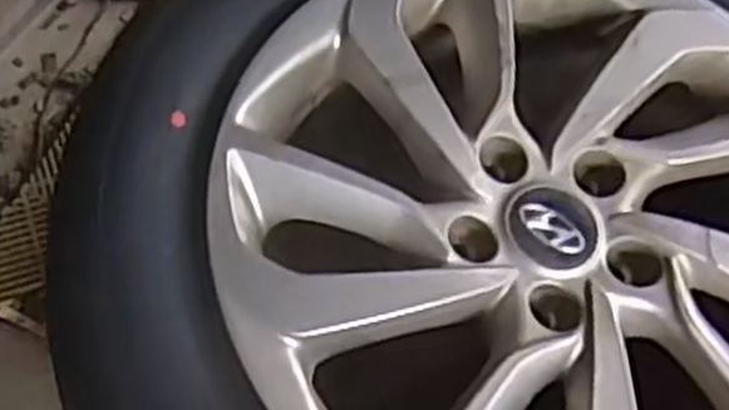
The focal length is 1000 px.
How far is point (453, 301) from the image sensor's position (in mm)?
671

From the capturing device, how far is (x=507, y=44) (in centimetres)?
73.9

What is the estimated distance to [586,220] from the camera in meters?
0.70

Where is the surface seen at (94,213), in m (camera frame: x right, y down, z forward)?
(-0.174, 0.006, 0.627)

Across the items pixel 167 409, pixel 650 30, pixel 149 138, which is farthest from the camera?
pixel 650 30

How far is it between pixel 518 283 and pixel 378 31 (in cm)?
19.9

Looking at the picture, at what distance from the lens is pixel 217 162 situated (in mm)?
657

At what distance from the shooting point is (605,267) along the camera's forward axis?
0.69 metres

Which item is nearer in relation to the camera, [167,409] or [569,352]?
[167,409]

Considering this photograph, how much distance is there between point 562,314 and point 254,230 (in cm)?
20.7

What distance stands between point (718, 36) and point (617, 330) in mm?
259

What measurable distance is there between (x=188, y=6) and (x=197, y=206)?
16.9cm

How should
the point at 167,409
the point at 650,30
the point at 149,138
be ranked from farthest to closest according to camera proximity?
the point at 650,30 → the point at 149,138 → the point at 167,409

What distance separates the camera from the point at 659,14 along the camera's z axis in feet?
2.60

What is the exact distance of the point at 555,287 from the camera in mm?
684

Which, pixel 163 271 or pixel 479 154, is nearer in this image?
pixel 163 271

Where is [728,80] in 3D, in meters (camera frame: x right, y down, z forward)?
(0.262, -0.093, 0.774)

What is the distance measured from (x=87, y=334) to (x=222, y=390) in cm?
9.6

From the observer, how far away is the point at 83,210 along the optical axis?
0.63 meters

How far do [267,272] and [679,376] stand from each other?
26.5 centimetres

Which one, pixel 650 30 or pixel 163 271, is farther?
pixel 650 30

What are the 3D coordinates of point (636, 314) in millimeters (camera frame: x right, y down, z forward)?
(169, 67, 675)

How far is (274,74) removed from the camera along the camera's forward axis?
0.70 meters
